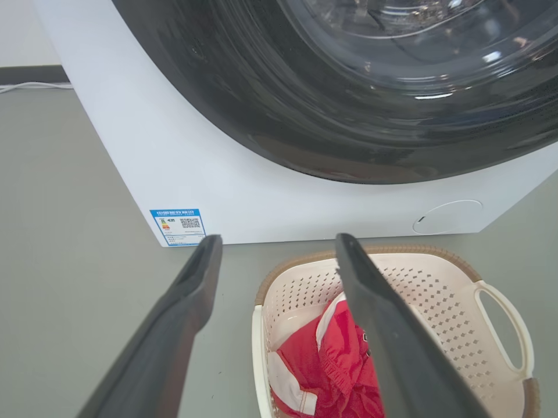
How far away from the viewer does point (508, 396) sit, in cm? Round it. 31 cm
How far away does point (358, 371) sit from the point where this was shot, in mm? 366 mm
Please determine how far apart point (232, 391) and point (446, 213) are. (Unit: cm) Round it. 44 cm
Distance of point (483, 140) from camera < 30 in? yes
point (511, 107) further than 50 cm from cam no
